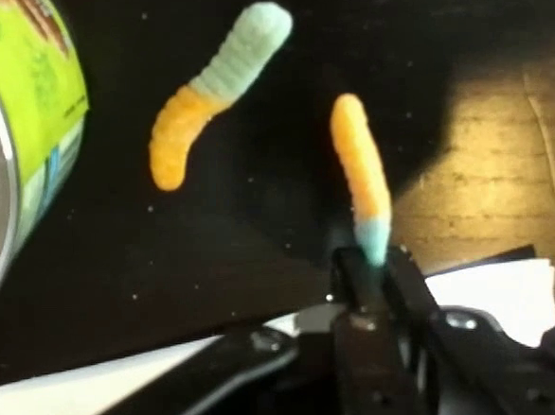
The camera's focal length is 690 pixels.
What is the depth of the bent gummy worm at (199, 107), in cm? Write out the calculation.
True span ≈ 5.1 cm
Edge pixels: (151, 174), (274, 4)
Apparent span = √((274 - 151)² + (174 - 4)²) = 210 px
Distance from the camera = focal length × true span / apparent span = 690 × 5.1 / 210 = 16.8 cm
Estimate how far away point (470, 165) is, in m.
0.181
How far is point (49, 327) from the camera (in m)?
0.196
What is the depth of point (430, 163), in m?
0.181
